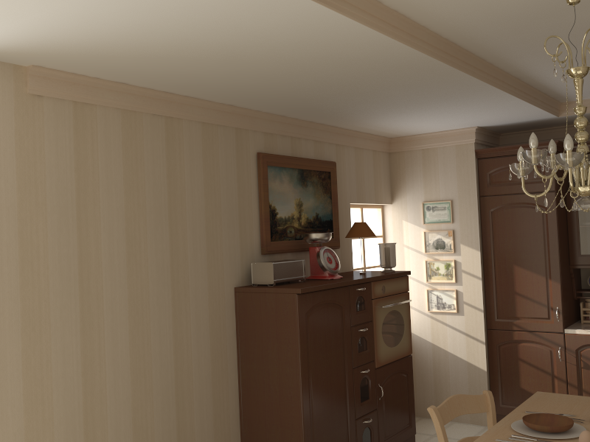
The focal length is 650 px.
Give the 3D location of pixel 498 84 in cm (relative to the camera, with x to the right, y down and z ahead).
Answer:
(123, -83, 402)

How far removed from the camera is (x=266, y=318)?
13.0 ft

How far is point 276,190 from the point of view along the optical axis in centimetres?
451

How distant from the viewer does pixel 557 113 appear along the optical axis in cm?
519

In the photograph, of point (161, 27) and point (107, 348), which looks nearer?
point (161, 27)

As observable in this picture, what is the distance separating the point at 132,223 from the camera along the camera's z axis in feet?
11.3

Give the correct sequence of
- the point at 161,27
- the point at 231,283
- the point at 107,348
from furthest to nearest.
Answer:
the point at 231,283, the point at 107,348, the point at 161,27

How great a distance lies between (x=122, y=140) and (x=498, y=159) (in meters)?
3.32

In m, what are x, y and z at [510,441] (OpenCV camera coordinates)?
(0.88, 0.90, 2.73)

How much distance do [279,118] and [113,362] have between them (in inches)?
81.8

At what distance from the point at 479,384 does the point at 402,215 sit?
5.18 feet

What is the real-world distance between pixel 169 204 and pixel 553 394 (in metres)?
2.29

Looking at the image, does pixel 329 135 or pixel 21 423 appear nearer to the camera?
pixel 21 423

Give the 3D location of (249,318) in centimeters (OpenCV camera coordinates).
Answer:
(-28, 61, 405)

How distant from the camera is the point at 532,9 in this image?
2.90 metres

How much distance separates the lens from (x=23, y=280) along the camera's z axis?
291 cm

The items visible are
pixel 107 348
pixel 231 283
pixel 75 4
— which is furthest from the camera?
pixel 231 283

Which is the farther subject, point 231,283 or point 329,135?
point 329,135

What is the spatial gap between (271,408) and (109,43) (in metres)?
2.35

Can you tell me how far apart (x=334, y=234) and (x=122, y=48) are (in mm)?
2675

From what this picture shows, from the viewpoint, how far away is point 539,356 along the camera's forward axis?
17.5 feet

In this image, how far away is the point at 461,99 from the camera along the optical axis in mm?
4304

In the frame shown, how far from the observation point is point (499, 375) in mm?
5517
